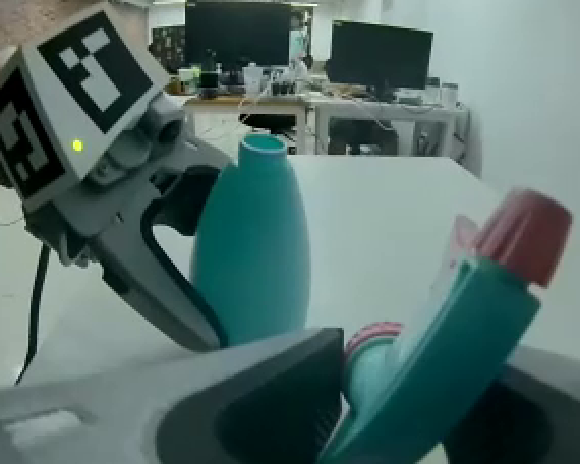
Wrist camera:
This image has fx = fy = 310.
Q1. Is it the point at column 214, row 212 or the point at column 526, row 21 that's farther from the camera? Use a full sentence.
A1. Between the point at column 214, row 212 and the point at column 526, row 21, the one lying at greater depth is the point at column 526, row 21.

Q2. Give me the depth of the point at column 534, row 127. Use a full sentence.
A2. The point at column 534, row 127 is at a depth of 102.1 centimeters.

Q3. From the camera, how far is the point at column 267, row 17? Use a full sentence.
A3. The point at column 267, row 17 is at a depth of 145.6 centimeters.

Q4. Estimate depth: the point at column 389, row 249. Use a full sentence.
A4. The point at column 389, row 249 appears at a camera distance of 37.3 centimeters.

Q5. Say the depth of the point at column 483, row 387. Use a full sentence.
A5. The point at column 483, row 387 has a depth from the camera of 6.4 centimeters.

Q6. camera to the point at column 245, row 37 distance pls
Use a full sentence.
A6. The depth of the point at column 245, row 37 is 152.3 centimeters.

